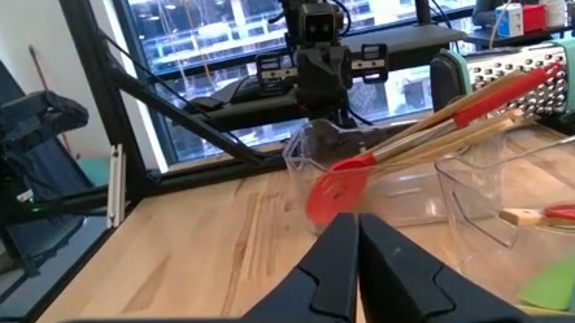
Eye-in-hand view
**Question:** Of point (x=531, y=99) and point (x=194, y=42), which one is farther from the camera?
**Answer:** Point (x=194, y=42)

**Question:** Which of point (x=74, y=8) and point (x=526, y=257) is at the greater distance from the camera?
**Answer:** Point (x=74, y=8)

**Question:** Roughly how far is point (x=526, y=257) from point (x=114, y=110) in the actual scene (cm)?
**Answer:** 67.1 cm

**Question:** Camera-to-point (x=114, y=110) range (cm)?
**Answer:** 75.5 cm

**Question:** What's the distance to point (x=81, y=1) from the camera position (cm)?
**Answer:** 68.6 cm

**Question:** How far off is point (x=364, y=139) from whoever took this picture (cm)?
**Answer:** 60.9 cm

